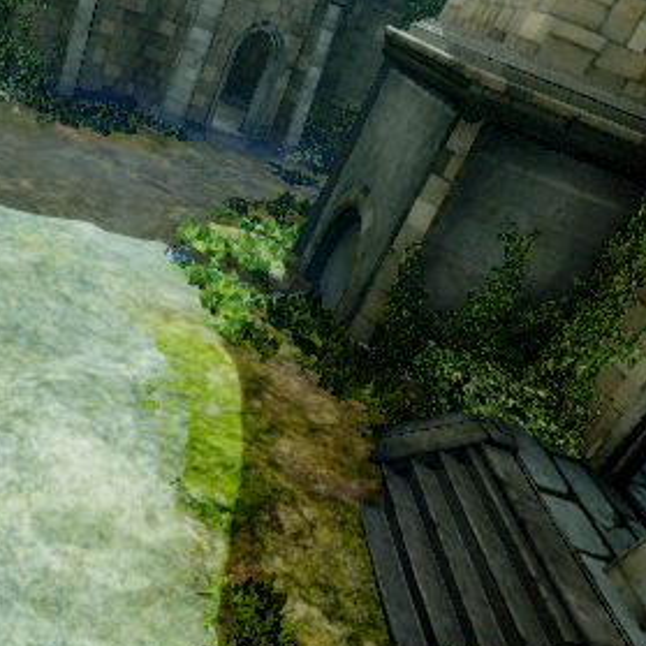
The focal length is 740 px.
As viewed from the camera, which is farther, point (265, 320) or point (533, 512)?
point (265, 320)

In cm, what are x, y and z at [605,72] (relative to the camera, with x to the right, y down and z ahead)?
(373, -348, 1112)

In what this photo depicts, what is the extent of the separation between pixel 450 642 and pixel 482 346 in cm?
544

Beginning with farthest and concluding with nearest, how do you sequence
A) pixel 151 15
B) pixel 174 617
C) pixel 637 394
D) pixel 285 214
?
pixel 151 15 → pixel 285 214 → pixel 637 394 → pixel 174 617

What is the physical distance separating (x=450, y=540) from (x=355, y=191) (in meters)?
7.15

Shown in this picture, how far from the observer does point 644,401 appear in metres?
10.6

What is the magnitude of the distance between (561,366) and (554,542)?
3.68 m

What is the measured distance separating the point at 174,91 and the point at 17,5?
225 inches

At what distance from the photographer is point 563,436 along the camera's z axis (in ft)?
36.6

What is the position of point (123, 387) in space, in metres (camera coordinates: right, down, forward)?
(-2.52, 0.81, 9.01)

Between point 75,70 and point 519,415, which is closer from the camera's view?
point 519,415

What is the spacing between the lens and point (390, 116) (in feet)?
45.5

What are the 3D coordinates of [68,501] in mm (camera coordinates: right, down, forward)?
(-2577, 1792, 7166)

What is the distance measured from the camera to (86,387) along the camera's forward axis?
8.64 m

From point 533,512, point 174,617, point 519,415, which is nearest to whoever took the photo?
point 174,617

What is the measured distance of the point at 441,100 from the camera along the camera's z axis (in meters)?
11.9

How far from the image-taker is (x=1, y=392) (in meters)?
7.81

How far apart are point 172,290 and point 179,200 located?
5.60 metres

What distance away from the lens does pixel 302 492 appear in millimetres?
9231

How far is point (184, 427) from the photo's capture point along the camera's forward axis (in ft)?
29.3

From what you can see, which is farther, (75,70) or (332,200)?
(75,70)

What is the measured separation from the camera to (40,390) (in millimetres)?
8177

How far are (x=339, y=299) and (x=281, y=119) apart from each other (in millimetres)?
13496
